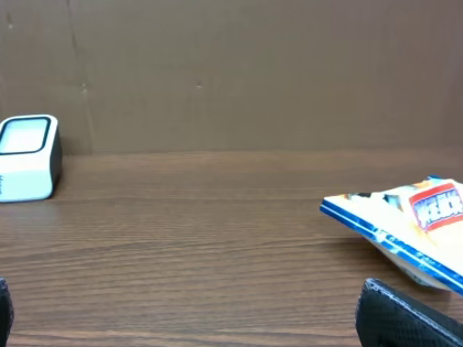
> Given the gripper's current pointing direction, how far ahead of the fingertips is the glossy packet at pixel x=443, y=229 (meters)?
roughly 0.236 m
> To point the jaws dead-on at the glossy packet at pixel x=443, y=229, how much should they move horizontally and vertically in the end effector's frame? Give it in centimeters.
26.8 cm to the right; 13.9 cm down
